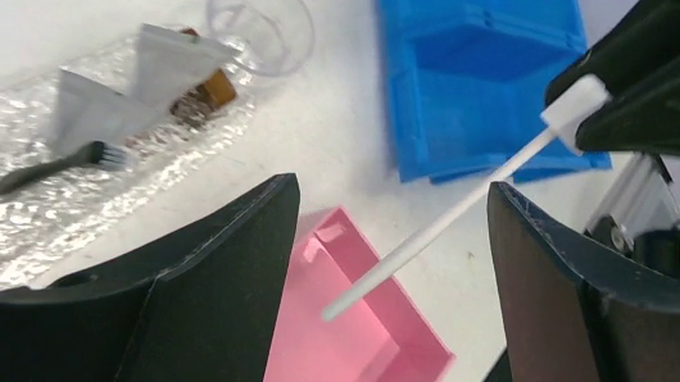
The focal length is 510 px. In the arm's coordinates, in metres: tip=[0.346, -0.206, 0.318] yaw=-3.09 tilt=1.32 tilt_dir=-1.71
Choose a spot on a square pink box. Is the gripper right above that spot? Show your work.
Square pink box: at (361, 372)
Spot straight below the gripper: (166, 269)
Gap right in the image ~ 0.174 m
Gap up in the image ~ -0.076 m
Image right, in the arm's axes = (cos(yaw), sin(yaw)) = (cos(-3.09), sin(-3.09)) = (-0.999, -0.052)
Image up, in the arm's axes = (-sin(yaw), cos(yaw)) = (0.052, -0.999)
Move = gap right * image right + gap up * image up = 0.174 * (-0.999, -0.052) + (-0.076) * (0.052, -0.999) = (-0.178, 0.067) m
New position = tip + move = (0.346, -0.206) + (-0.178, 0.067) = (0.168, -0.139) m
Distance to move = sqrt((-0.178)**2 + 0.067**2) = 0.190 m
Lined up (within 0.02 m)? 0.190 >= 0.02, so no
